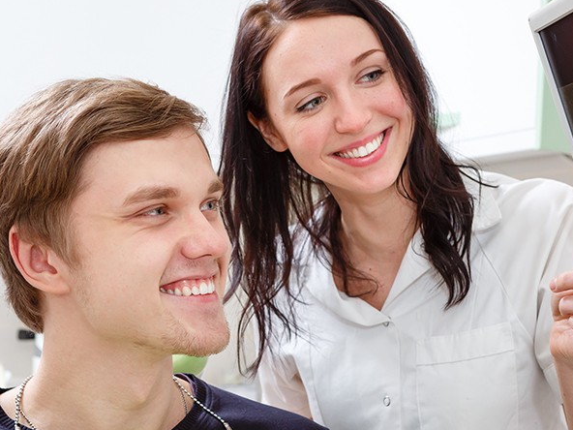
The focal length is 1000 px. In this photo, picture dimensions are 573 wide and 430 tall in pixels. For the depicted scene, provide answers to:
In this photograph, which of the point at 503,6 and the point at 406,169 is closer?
the point at 406,169

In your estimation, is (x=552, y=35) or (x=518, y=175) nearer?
(x=552, y=35)

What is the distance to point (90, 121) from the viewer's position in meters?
1.16

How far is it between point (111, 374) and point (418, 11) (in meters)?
1.37

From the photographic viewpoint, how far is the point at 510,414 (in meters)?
1.33

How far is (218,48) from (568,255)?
1552 millimetres

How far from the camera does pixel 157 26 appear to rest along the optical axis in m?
2.64

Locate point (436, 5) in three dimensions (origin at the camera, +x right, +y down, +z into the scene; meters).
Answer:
(0.33, -0.47, 2.23)

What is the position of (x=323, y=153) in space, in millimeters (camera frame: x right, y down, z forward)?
(49, -81, 1315)

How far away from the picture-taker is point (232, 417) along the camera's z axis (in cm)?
127

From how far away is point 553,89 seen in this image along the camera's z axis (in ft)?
3.32

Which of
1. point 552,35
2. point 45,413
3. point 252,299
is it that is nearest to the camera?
point 552,35

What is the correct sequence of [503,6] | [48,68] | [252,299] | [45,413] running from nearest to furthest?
[45,413] < [252,299] < [503,6] < [48,68]

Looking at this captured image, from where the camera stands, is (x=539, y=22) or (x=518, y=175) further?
(x=518, y=175)

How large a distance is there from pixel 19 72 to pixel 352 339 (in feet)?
4.73

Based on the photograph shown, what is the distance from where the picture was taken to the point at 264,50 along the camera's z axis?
137 cm

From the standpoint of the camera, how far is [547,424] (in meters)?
1.35

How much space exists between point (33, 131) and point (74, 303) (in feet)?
0.68

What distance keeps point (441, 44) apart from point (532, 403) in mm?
1077

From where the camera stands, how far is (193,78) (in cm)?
268

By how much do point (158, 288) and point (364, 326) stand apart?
15.5 inches

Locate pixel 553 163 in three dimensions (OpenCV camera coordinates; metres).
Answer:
(0.58, -0.11, 2.13)

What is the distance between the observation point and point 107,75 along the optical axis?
8.58ft
